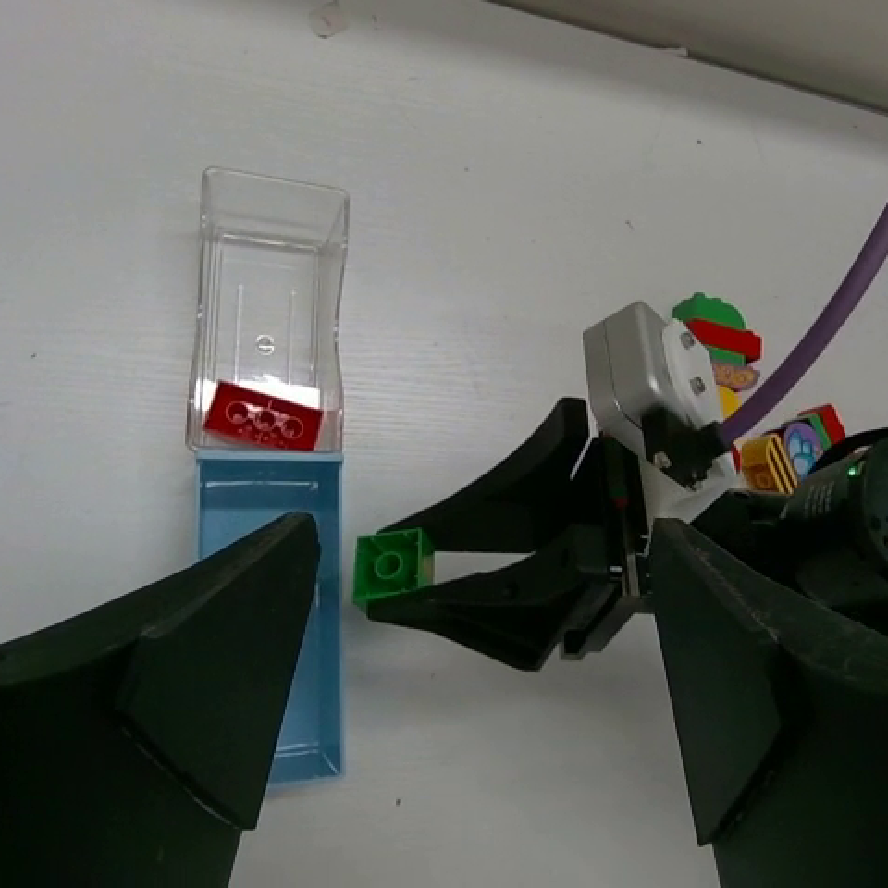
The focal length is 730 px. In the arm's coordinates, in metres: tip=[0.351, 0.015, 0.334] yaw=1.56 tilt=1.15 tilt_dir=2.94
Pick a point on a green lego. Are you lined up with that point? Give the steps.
Green lego: pixel (394, 563)
Spot straight below the gripper: (291, 586)
Error right in the picture ≈ 0.029 m
Error up in the picture ≈ 0.006 m
Picture right, in the arm's axes = (cos(yaw), sin(yaw)) = (cos(1.56), sin(1.56)) = (0.011, 1.000)
Picture up, in the arm's axes = (-sin(yaw), cos(yaw)) = (-1.000, 0.011)
Move = error right × picture right + error up × picture up = 0.029 × (0.011, 1.000) + 0.006 × (-1.000, 0.011) = (-0.006, 0.029) m
Goal = tip + move = (0.351, 0.015) + (-0.006, 0.029) = (0.345, 0.044) m
Length of the move = √((-0.006)² + 0.029²) = 0.030 m
Lined up (within 0.02 m)? 0.030 ≥ 0.02, so no
